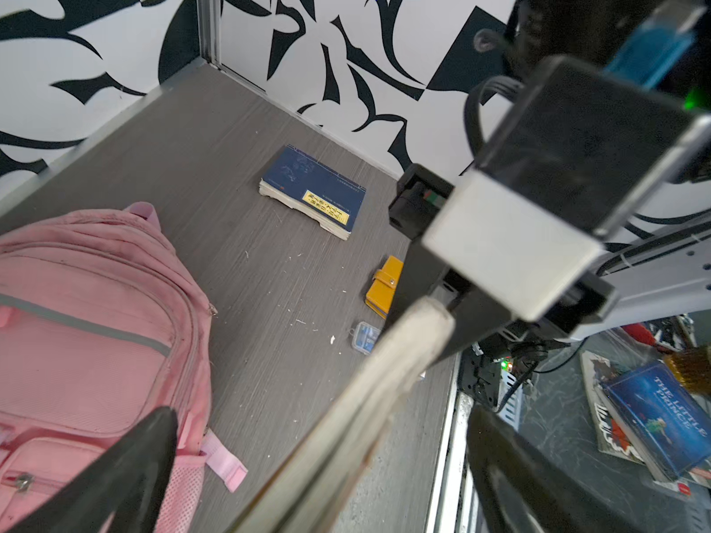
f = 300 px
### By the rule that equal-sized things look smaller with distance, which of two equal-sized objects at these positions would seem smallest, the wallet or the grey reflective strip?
the wallet

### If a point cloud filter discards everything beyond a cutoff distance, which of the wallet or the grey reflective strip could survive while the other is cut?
the grey reflective strip

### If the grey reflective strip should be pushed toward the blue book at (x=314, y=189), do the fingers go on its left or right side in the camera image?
left

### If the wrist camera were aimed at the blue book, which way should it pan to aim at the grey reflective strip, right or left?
left

